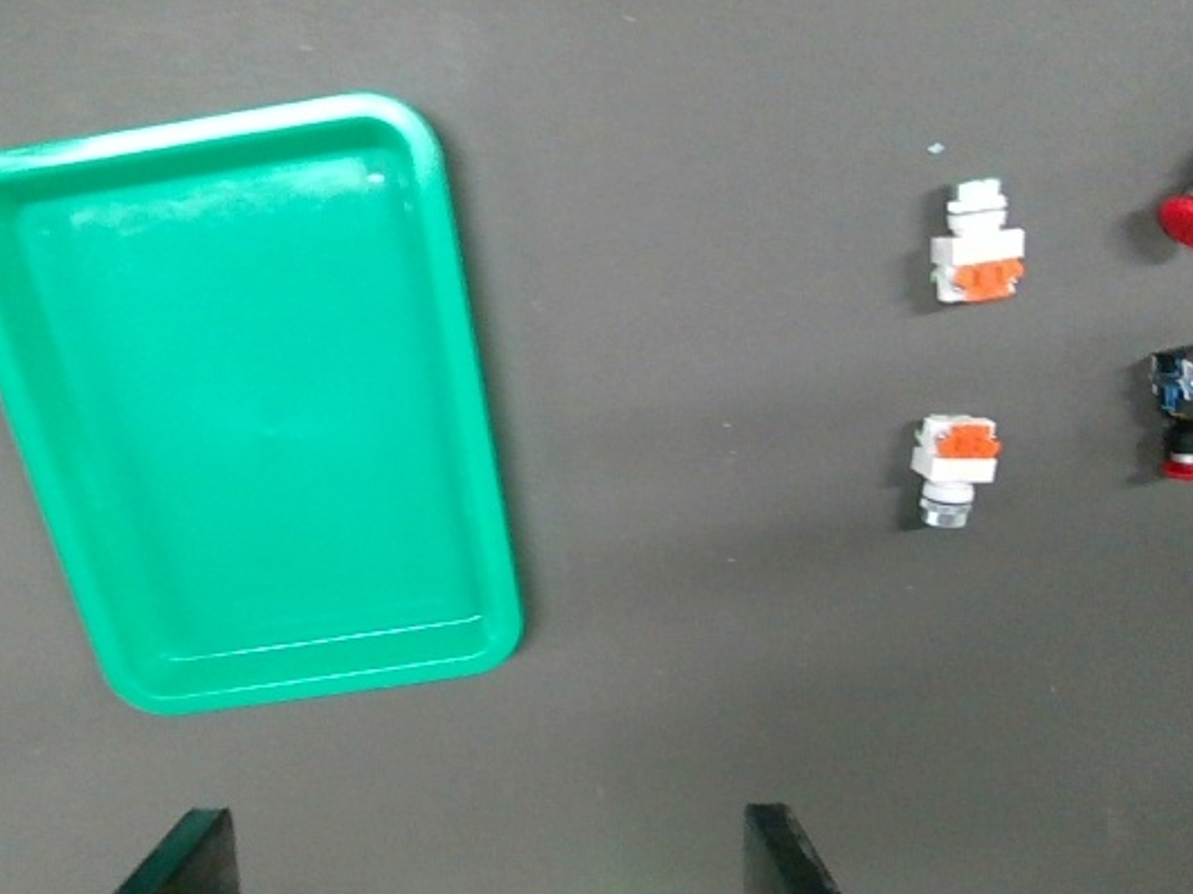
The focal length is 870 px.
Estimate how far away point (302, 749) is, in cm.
59.4
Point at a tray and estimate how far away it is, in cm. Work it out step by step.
Pixel: (252, 416)
Edge pixels: (180, 122), (280, 702)
Span in pixels = sqrt((280 - 180)**2 + (702 - 122)**2) = 589 px
Physical span ~ 33.5 cm
Distance = focal length * physical span / span in pixels = 870 * 33.5 / 589 = 49.5 cm
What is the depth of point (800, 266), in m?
0.487
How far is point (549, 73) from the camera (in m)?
0.451
